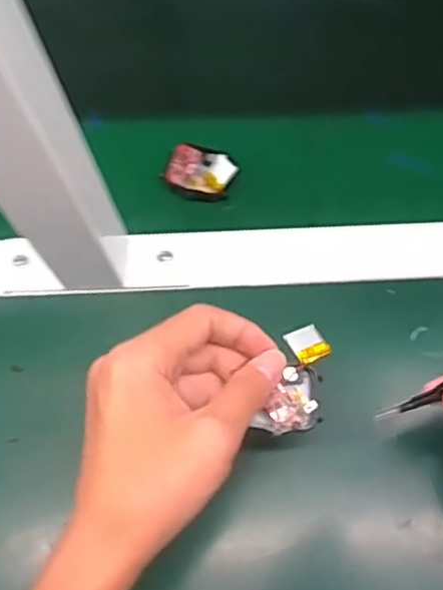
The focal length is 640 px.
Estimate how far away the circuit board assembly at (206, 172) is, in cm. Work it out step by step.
Opposite edges: (168, 162), (234, 179)
Real size ≈ 4.8 cm
Size in the image = √((234 − 168)² + (179 − 162)²) = 68 px
Distance from the camera = focal length × real size / size in the image = 640 × 4.8 / 68 = 45.2 cm
